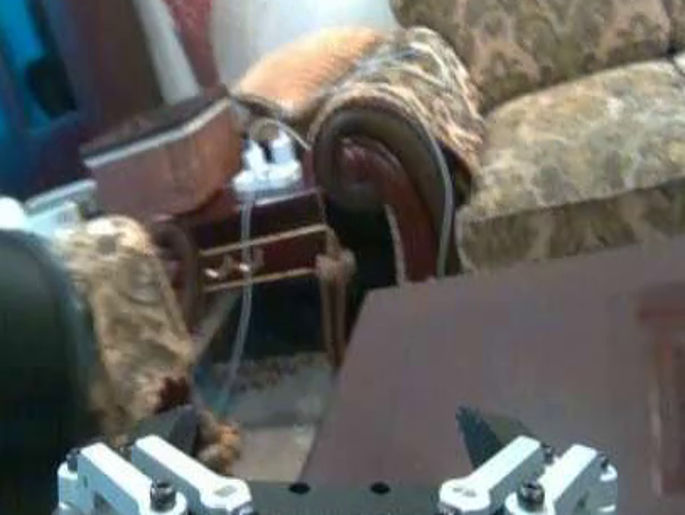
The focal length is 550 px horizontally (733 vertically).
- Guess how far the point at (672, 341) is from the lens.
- It's 608 millimeters away.
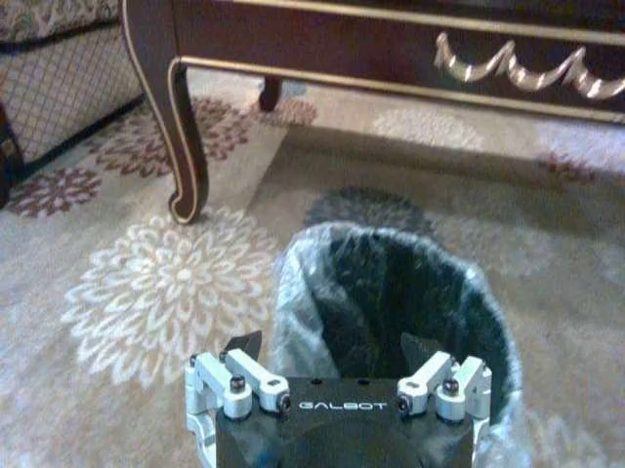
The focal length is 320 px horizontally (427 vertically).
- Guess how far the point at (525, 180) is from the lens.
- It's 1048 millimeters away.
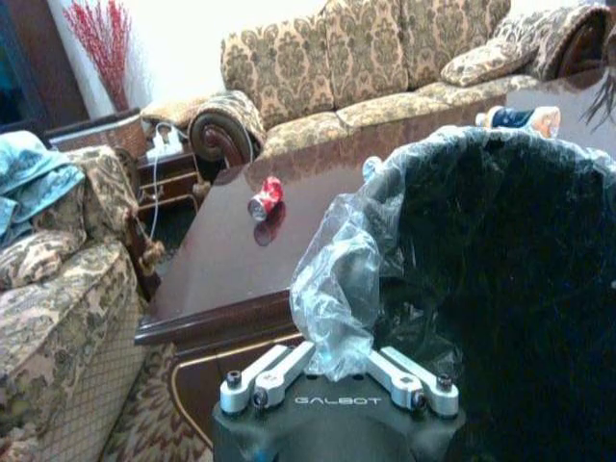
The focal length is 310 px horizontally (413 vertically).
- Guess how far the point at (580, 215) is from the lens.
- It's 185 millimeters away.
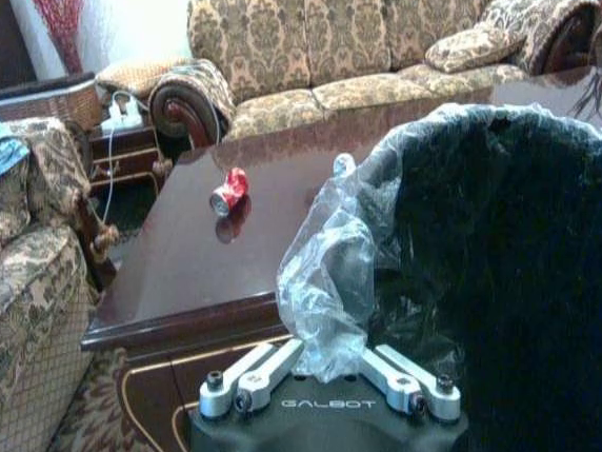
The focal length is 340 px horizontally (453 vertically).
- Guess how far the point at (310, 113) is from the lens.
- It's 1692 millimeters away.
